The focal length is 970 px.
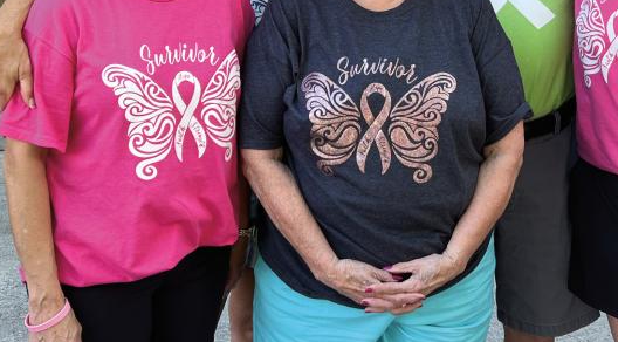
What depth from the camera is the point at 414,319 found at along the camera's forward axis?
91.9 inches

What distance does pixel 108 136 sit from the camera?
212cm

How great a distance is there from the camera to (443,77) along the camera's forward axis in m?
2.19

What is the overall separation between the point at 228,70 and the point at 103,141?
0.33 metres

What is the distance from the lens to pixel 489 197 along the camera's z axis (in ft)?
7.55

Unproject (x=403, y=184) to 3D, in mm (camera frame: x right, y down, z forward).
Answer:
(215, 31, 2212)

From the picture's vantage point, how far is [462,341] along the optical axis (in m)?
2.39

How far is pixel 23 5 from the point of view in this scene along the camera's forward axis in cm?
216

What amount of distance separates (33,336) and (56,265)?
166 mm

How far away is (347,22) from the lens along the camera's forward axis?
2.24 m

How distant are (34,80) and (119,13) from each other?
234 mm

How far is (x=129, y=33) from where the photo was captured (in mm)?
2123

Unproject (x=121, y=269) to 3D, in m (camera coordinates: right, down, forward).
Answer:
(-0.42, 0.22, 2.22)

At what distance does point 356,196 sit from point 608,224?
76 cm

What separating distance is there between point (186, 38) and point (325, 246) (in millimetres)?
569

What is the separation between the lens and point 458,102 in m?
2.19

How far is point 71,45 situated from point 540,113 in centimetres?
129

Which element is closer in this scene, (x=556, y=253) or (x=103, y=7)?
(x=103, y=7)

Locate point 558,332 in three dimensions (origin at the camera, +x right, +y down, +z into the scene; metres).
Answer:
(0.72, 0.46, 2.79)

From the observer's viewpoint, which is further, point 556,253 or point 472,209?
point 556,253

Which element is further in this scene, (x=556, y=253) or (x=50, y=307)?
(x=556, y=253)
